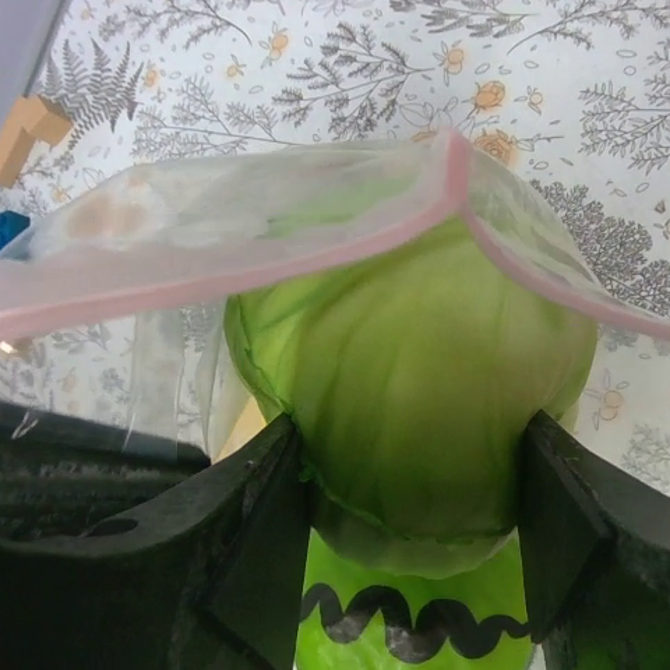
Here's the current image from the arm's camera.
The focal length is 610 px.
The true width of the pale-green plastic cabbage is 66mm.
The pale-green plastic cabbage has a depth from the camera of 115mm.
